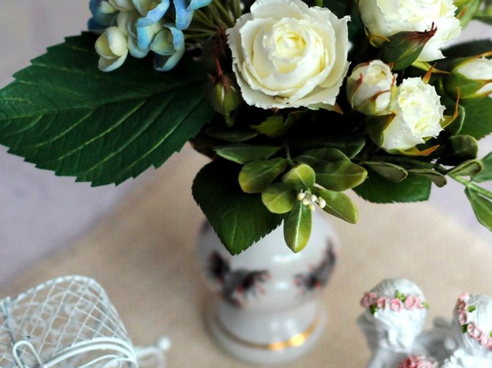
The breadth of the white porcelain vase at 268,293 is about 6.5 centimetres.
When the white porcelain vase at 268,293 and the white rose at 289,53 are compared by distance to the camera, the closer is the white rose.
